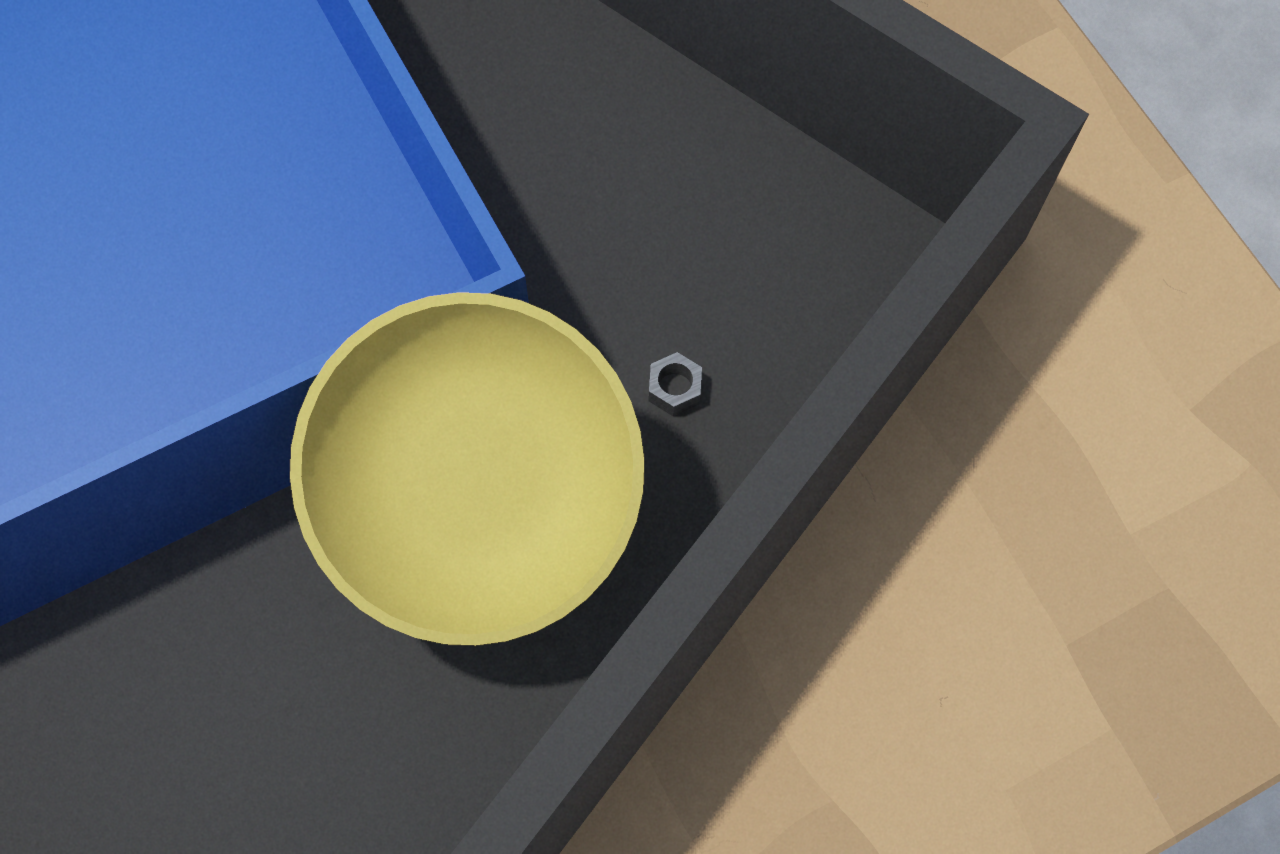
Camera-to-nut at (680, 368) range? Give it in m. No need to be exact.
The depth is 0.48m.
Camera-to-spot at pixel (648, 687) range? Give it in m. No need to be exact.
The depth is 0.38m.
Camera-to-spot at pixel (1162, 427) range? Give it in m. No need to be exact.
The depth is 0.49m.
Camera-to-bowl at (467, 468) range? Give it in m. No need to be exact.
The depth is 0.43m.
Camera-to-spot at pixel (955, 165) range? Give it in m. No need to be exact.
The depth is 0.48m.
